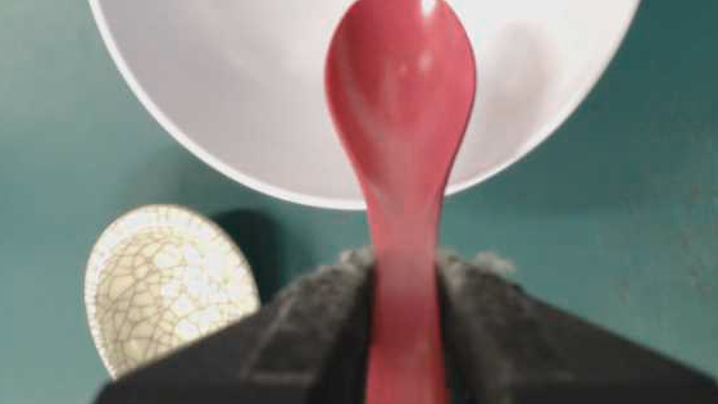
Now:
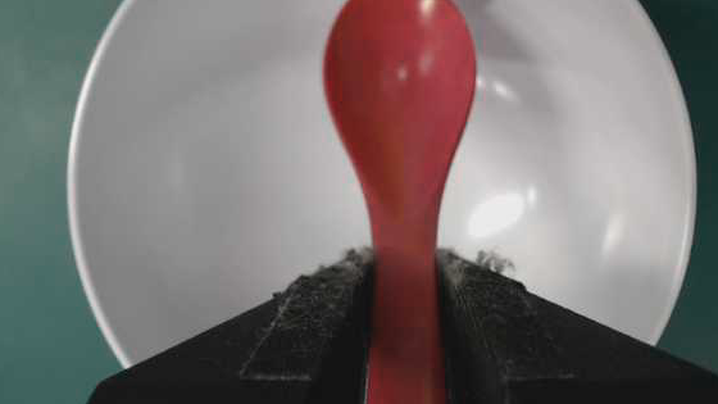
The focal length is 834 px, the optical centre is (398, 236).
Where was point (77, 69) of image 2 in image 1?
out of view
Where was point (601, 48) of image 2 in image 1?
out of view
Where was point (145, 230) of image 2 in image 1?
out of view
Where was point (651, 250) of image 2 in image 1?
out of view
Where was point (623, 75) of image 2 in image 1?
out of view
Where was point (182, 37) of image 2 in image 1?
out of view
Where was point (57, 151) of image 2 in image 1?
out of view
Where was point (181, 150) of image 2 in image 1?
out of view
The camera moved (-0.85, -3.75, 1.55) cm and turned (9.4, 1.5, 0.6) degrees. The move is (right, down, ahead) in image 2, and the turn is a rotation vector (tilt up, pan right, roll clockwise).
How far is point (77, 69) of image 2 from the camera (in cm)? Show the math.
Same point in image 1: out of view, so can't triangulate
Depth: about 28.4 cm
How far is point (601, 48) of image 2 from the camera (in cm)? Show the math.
Same point in image 1: out of view, so can't triangulate
Depth: about 21.0 cm
